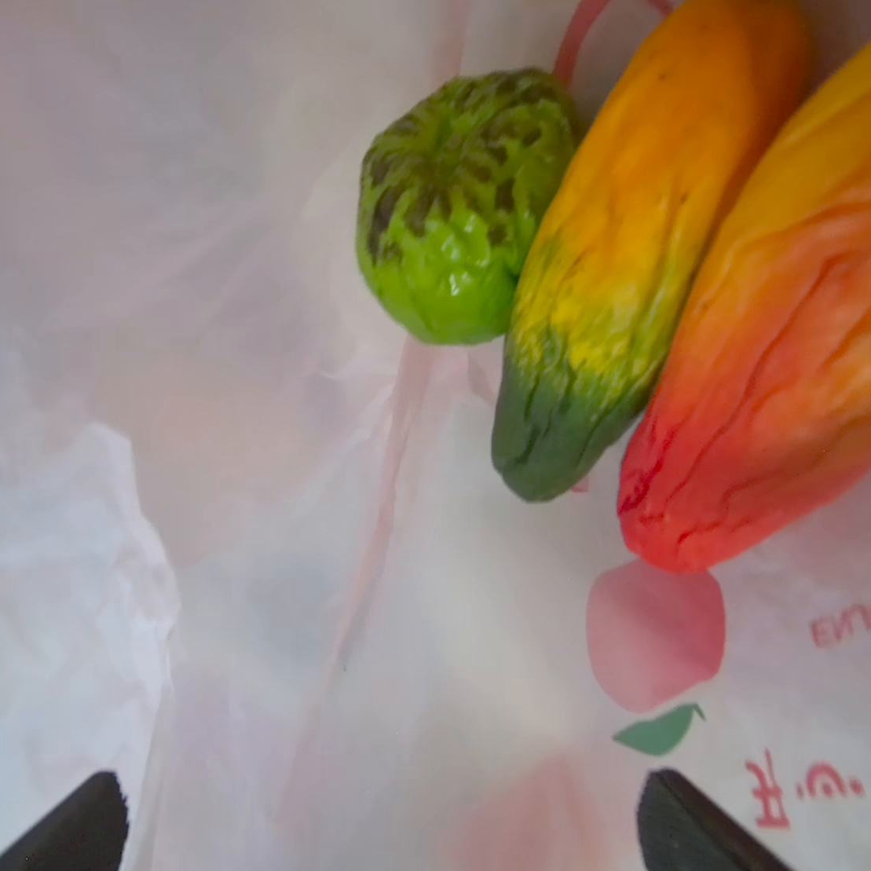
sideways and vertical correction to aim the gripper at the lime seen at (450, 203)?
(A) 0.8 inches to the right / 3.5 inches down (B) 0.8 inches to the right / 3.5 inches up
B
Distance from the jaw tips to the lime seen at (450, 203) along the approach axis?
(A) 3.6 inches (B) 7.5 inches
A
